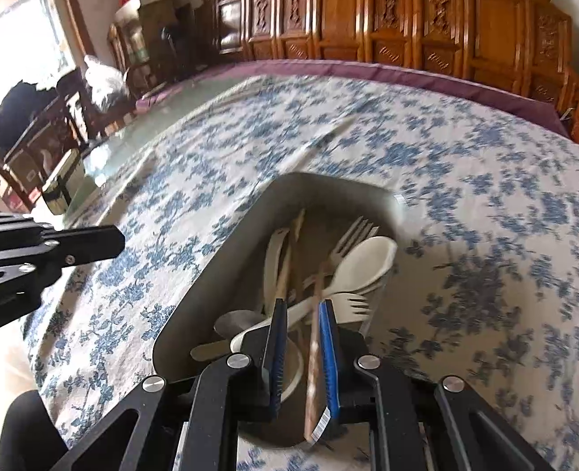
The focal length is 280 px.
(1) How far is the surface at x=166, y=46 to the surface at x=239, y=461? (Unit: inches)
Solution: 75.6
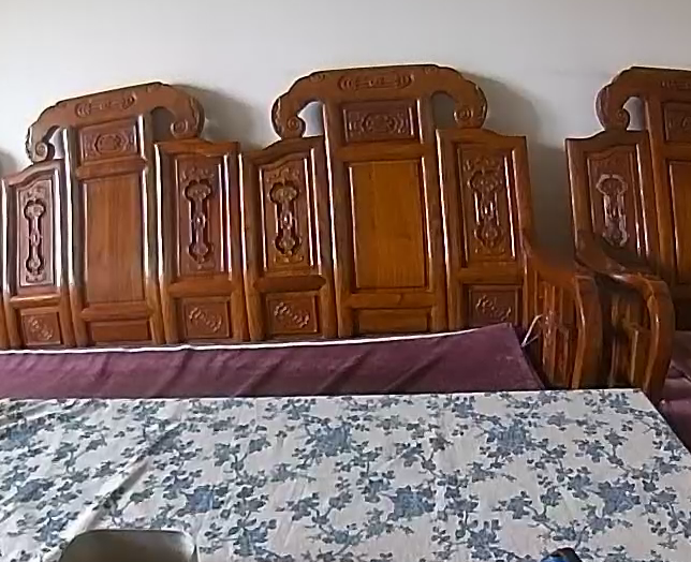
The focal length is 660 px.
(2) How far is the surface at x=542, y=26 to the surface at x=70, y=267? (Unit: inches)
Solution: 54.7
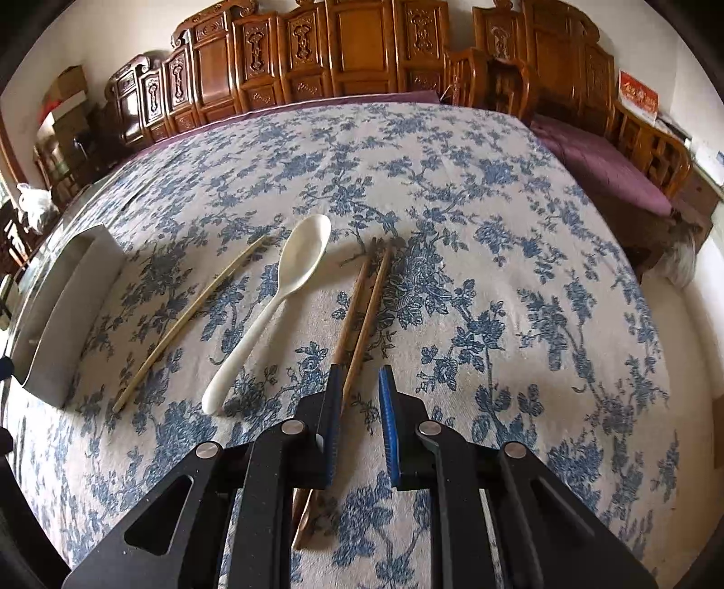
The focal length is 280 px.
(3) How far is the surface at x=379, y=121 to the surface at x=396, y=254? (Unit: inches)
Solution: 12.3
